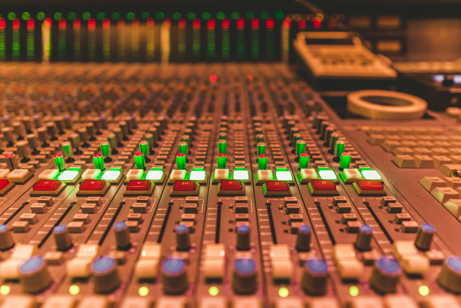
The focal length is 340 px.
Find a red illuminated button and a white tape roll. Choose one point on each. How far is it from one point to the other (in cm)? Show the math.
Red illuminated button: at (47, 185), depth ≈ 25.7 cm
White tape roll: at (385, 105), depth ≈ 48.4 cm
Difference in the image plane ≈ 37.5 cm
Depth difference = 48.4 - 25.7 = 22.7 cm
Total distance = √(difference in the image plane² + depth difference²) = √(37.5² + 22.7²) = 43.8 cm
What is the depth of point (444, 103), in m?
0.46
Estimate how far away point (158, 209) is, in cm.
24.1
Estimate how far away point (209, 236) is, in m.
0.22
